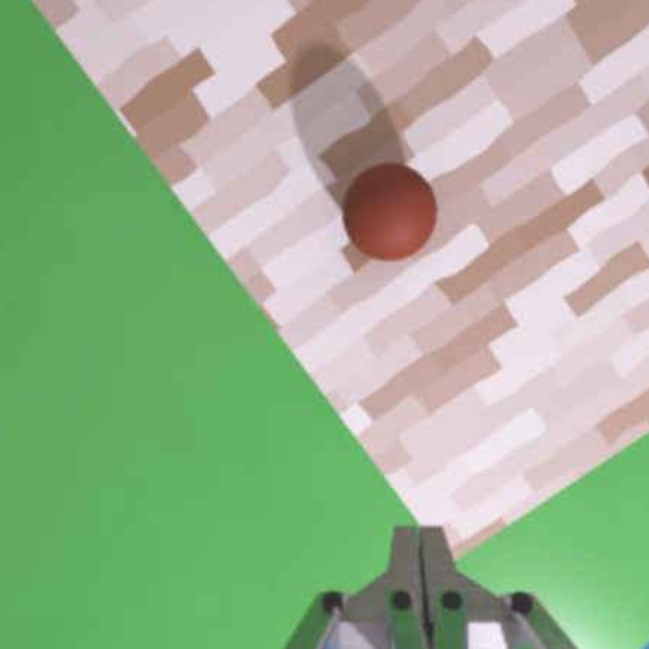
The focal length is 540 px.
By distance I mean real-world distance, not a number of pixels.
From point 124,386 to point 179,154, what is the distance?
117mm

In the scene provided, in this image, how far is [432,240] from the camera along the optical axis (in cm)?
26.8

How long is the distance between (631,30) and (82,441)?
0.34 metres

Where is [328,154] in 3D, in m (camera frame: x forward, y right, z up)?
(0.265, 0.003, 0.080)

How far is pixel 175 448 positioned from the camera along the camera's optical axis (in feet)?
0.93

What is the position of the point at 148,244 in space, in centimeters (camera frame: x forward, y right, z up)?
(27.1, -8.4, 3.8)

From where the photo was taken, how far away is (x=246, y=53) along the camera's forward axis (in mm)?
260

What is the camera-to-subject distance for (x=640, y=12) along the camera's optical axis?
0.835ft

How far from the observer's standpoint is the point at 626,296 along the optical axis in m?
0.27

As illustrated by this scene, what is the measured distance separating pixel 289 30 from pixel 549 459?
248 millimetres

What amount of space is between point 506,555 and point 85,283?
262 mm

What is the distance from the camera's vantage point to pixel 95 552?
0.29 meters

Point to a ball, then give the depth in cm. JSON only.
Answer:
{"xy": [389, 212], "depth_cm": 22.5}

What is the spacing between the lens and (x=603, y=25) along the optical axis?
0.26 m

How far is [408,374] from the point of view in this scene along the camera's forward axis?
0.905 ft
